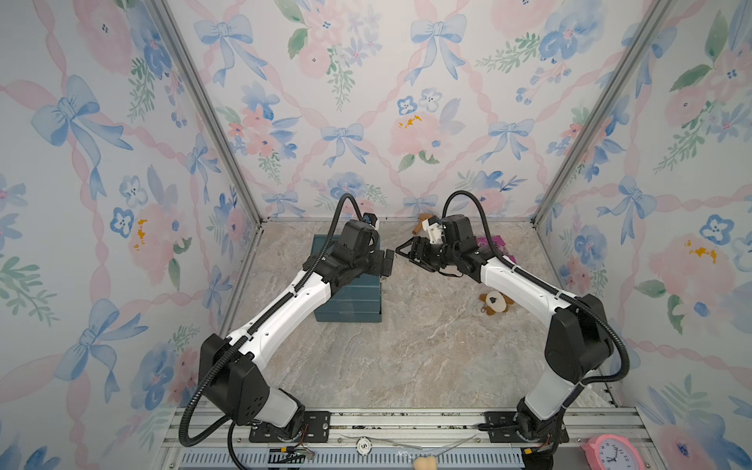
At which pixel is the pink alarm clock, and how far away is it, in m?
(605, 451), 0.706 m
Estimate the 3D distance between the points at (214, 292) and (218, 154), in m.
0.46
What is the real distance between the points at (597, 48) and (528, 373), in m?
0.92
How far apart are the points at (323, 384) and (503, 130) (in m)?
0.98
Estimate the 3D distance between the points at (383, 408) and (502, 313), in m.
0.48
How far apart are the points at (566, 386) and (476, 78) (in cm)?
81.8
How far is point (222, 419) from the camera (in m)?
0.46
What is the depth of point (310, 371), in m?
0.85
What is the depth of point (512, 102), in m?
0.91
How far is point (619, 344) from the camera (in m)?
0.44
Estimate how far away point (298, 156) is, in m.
1.05
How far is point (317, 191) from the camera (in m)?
1.16
